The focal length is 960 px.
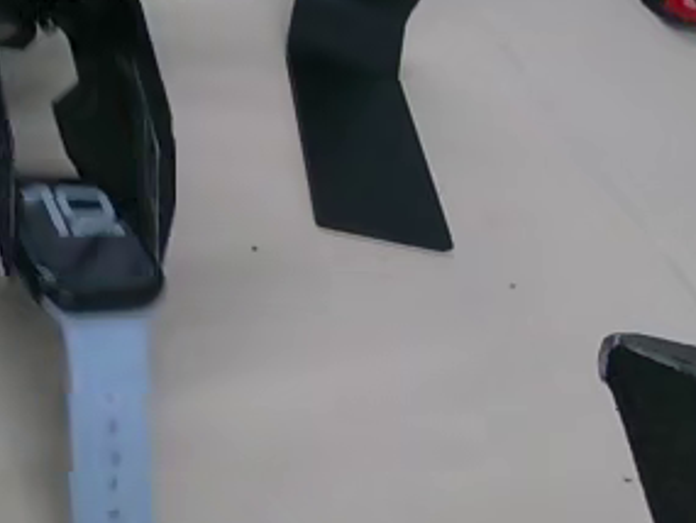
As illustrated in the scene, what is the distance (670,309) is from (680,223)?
65 millimetres

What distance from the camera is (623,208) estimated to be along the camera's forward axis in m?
0.440

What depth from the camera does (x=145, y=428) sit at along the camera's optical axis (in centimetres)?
22.0

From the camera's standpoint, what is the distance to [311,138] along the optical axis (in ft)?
1.174

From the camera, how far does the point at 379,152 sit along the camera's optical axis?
1.222ft

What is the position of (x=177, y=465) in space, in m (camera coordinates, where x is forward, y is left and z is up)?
(0.239, 0.044, -0.052)

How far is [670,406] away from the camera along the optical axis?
9.5 cm

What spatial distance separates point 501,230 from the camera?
384 mm

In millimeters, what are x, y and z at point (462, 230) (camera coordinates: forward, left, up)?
(372, -41, 11)

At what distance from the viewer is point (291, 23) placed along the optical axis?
0.387m

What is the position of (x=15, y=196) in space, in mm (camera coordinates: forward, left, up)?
(202, 73, 14)

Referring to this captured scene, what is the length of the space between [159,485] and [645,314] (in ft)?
0.757

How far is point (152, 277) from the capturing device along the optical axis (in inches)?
8.31

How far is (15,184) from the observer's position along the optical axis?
0.203 metres

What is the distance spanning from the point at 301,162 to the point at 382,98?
0.064 metres
